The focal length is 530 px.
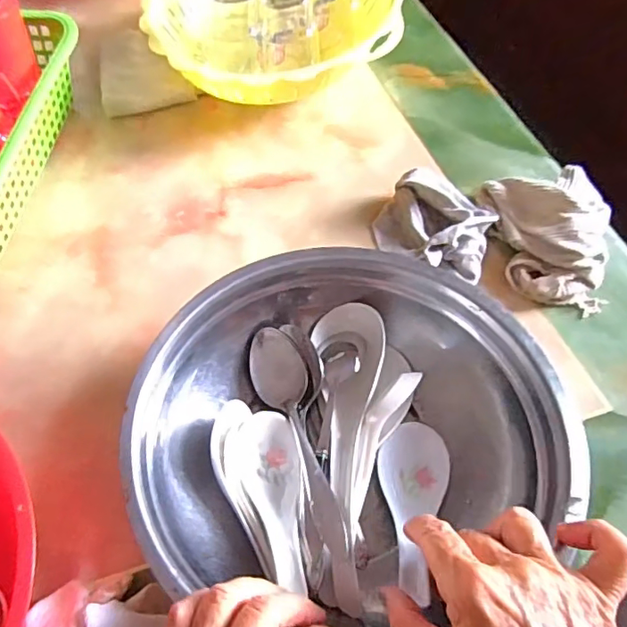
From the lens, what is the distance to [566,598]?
0.800 ft

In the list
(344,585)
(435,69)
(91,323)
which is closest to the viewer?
(344,585)

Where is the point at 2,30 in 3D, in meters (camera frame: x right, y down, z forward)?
(-0.280, -0.251, 0.455)

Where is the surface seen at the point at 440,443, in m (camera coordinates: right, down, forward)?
(0.082, 0.090, 0.371)

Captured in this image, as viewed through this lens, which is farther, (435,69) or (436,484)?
(435,69)

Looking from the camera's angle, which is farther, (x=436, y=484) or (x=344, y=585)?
(x=436, y=484)

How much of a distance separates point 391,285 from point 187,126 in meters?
0.311

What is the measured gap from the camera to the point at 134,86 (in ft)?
1.848

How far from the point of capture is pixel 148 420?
326mm

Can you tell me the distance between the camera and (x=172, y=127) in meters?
0.559

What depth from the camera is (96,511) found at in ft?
1.175

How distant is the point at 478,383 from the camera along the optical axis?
1.224 ft

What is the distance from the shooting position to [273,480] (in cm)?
35.5

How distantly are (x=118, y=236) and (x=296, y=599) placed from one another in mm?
350

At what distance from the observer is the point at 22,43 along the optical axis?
0.476 metres

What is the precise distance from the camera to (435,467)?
0.368m

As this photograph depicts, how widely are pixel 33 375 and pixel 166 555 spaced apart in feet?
0.698

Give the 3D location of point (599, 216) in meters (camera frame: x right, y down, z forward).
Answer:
(0.209, -0.069, 0.457)

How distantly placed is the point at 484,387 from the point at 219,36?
46.9 cm

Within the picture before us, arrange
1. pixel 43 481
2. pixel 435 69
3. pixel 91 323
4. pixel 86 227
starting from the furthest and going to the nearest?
1. pixel 435 69
2. pixel 86 227
3. pixel 91 323
4. pixel 43 481

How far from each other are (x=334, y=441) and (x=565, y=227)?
0.779ft

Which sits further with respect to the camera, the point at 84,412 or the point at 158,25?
the point at 158,25

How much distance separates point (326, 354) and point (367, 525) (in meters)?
0.123
